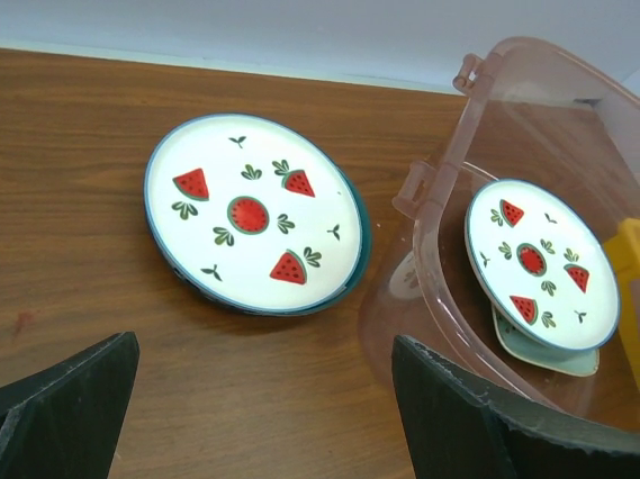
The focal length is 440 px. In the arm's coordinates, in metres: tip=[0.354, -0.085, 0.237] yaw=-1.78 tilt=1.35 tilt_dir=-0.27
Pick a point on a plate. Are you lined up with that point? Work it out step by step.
Plate: pixel (541, 264)
Where the gripper would land if lowered vertically: (193, 437)
Gap right in the picture ≈ 0.360 m
Gap up in the picture ≈ 0.190 m
Picture right, in the arm's axes = (cos(yaw), sin(yaw)) = (cos(-1.78), sin(-1.78)) = (-0.208, -0.978)
Picture up, in the arm's axes = (-sin(yaw), cos(yaw)) = (0.978, -0.208)
Move = gap right · picture right + gap up · picture up = 0.360 · (-0.208, -0.978) + 0.190 · (0.978, -0.208) = (0.111, -0.392) m
New position = tip + move = (0.354, -0.085) + (0.111, -0.392) = (0.465, -0.477) m
Distance to move = √(0.111² + (-0.392)²) = 0.407 m
Lined up (within 0.02 m)? 0.407 ≥ 0.02, so no
